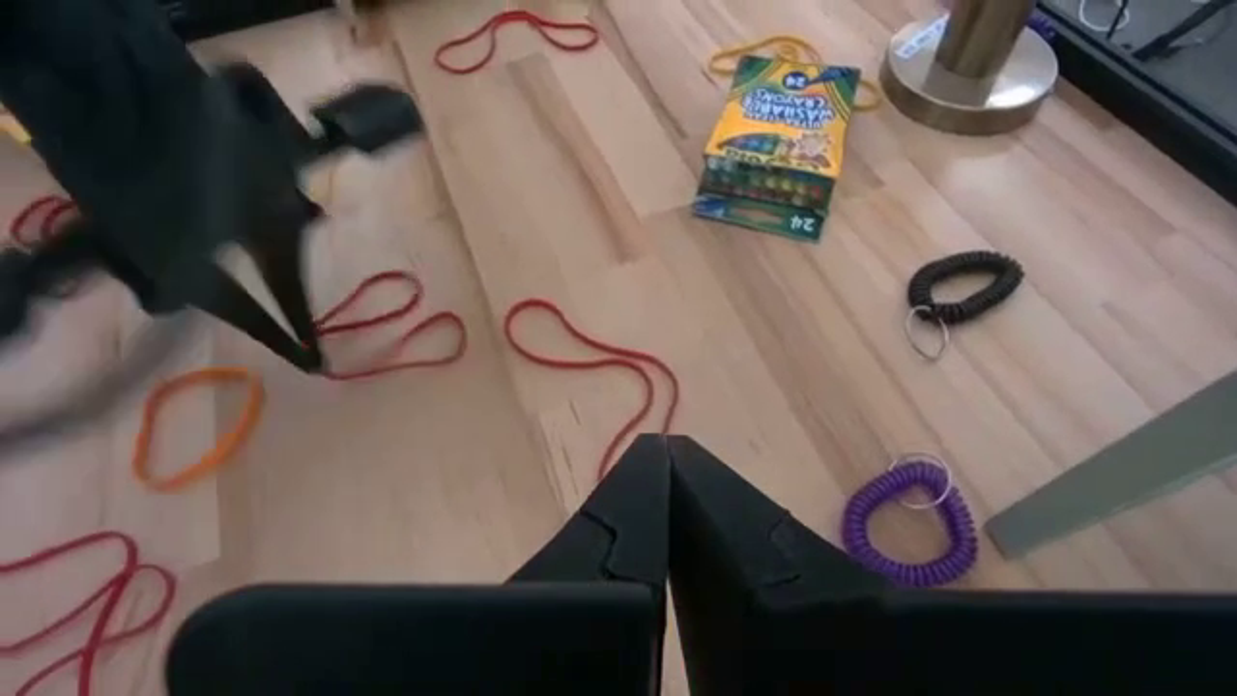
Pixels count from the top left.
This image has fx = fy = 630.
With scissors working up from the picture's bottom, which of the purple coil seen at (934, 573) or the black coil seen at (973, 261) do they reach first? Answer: the purple coil
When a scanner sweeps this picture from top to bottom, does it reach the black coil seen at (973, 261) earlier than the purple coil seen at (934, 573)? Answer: yes
